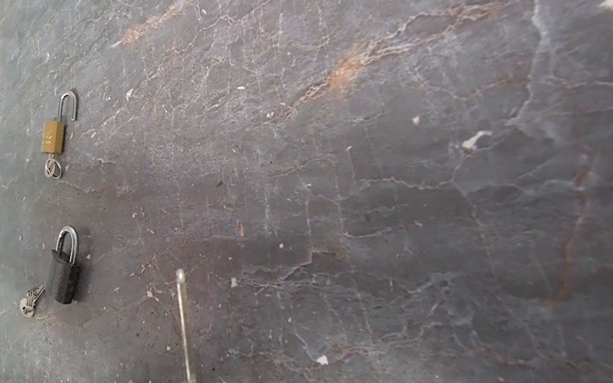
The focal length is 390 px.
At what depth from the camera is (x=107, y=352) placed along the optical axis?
23.2cm

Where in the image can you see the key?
[187, 329]

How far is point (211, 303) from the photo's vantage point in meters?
0.20

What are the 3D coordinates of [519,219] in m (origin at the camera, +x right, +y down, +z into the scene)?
(0.063, 0.008, 0.145)

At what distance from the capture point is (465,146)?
15.4cm

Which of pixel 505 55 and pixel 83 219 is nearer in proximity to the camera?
pixel 505 55

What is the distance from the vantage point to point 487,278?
0.15 metres

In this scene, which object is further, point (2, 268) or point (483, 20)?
point (2, 268)

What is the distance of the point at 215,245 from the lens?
20.0 cm

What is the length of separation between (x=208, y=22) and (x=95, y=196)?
0.455ft

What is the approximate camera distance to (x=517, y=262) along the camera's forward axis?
144mm

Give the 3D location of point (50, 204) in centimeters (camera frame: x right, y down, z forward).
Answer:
(-21.3, 1.0, 28.7)

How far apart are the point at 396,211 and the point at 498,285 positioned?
0.124ft

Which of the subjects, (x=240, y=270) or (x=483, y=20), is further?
(x=240, y=270)

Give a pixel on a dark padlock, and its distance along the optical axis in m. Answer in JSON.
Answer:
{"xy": [67, 274], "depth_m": 0.247}

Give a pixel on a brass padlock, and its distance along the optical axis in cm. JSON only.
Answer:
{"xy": [52, 136], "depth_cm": 27.7}

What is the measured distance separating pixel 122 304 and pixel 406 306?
6.70 inches

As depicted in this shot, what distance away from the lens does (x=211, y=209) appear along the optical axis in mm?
204

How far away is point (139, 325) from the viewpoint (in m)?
0.22
